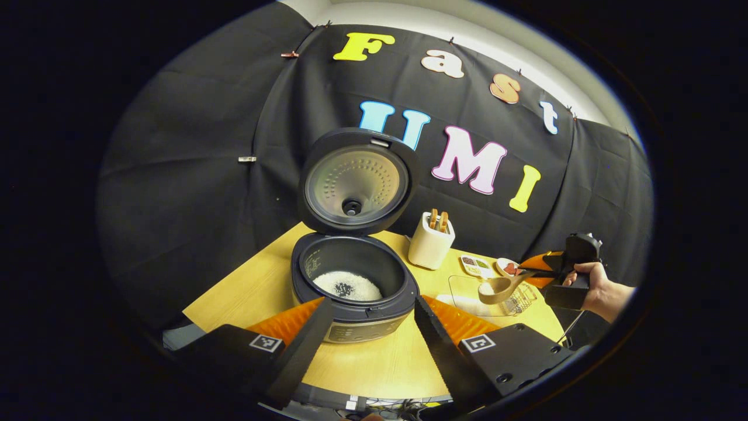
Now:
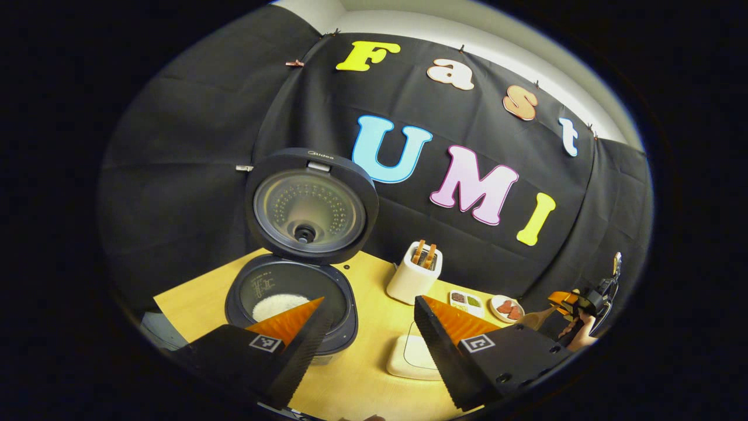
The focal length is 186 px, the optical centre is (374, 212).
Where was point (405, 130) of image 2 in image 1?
[406, 113]
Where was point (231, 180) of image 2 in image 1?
[234, 173]
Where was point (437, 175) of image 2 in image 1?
[436, 152]
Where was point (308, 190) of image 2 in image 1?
[361, 165]
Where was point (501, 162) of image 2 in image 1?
[491, 140]
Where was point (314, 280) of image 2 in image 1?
[362, 252]
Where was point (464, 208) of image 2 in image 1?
[462, 180]
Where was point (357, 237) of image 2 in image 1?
[397, 205]
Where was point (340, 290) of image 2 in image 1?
[391, 257]
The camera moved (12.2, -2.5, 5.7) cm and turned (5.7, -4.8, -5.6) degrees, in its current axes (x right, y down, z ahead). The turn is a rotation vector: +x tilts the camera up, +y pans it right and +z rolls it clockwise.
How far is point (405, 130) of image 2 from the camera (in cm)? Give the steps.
Same point in image 1: (406, 113)
Lens distortion: too large to triangulate
Depth by eye ≈ 74.1 cm
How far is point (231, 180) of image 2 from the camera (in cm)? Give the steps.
Same point in image 1: (234, 173)
Lens distortion: too large to triangulate
Depth by eye ≈ 71.6 cm
